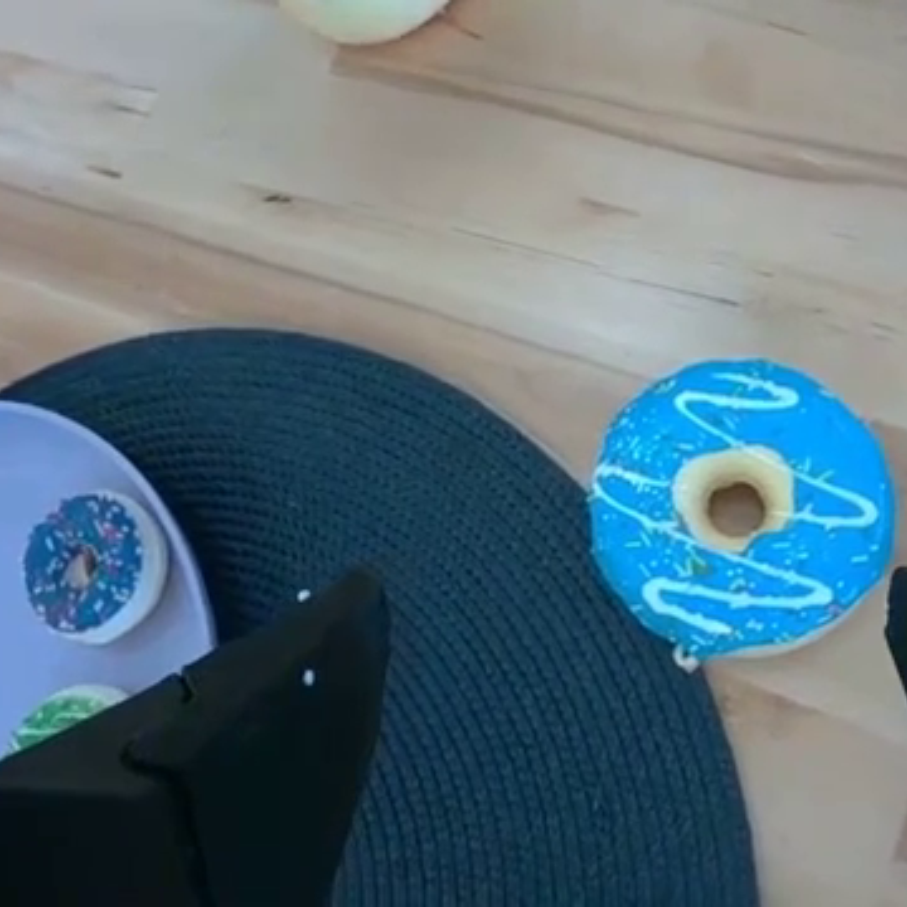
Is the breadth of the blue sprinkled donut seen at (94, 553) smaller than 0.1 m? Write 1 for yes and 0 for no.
1
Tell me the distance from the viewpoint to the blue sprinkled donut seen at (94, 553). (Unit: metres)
0.264 m
